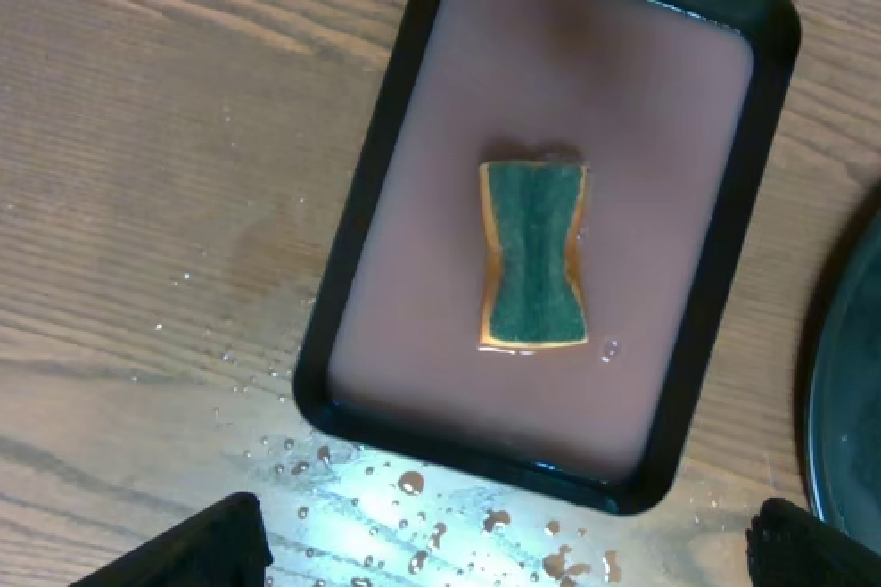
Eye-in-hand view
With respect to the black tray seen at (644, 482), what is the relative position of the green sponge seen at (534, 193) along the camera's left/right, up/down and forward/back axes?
6.1 cm left, 15.0 cm up and 3.1 cm back

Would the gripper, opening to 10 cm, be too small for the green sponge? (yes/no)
no

